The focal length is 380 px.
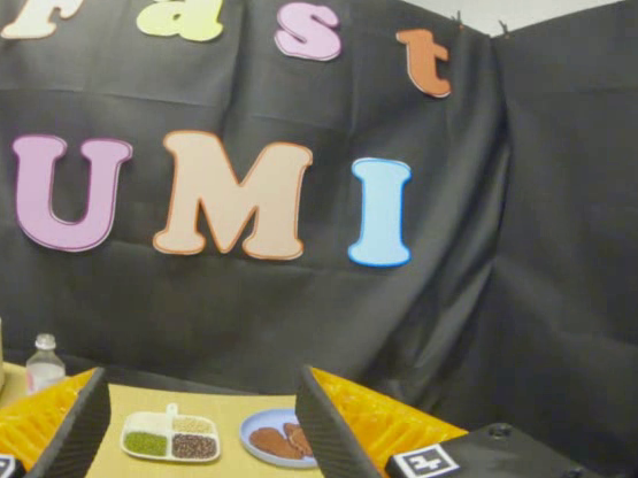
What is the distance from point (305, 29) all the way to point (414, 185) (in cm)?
58.5

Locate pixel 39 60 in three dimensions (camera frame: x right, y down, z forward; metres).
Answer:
(-0.694, -0.555, 0.679)

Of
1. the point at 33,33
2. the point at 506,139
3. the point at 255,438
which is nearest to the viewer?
the point at 255,438

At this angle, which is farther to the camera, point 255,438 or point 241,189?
point 241,189

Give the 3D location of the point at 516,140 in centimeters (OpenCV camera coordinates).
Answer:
(63.8, -32.5, 101.8)

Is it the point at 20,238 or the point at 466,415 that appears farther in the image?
the point at 466,415

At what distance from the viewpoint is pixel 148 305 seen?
30.49 inches

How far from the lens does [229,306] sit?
0.827 m

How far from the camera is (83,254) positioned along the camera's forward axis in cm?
72.8

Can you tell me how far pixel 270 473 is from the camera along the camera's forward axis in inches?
18.09

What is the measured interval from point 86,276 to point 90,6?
34.71 inches

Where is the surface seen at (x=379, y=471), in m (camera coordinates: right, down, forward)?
(0.020, 0.065, 0.076)

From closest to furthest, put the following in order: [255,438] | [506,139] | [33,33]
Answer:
[255,438] → [33,33] → [506,139]

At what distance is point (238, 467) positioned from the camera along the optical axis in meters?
0.463

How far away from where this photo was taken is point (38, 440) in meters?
0.065

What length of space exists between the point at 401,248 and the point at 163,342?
2.083 feet

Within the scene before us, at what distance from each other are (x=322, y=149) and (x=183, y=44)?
488 mm

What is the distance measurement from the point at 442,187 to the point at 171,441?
0.918m

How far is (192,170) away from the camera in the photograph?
81.1 cm

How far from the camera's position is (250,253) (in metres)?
0.846

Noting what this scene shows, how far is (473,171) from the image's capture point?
0.992 meters

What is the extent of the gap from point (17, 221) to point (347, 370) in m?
0.901

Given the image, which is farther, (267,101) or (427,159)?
(427,159)
